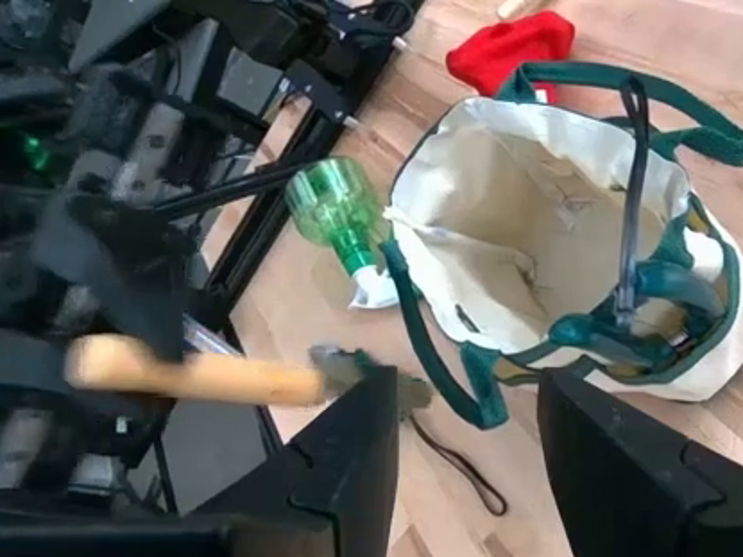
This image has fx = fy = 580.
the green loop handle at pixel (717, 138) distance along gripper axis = 16.0cm
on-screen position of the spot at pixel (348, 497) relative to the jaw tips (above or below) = Below
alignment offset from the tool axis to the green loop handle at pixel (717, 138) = Right 11.6cm, up 2.9cm
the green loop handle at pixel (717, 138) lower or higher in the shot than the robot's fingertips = Higher
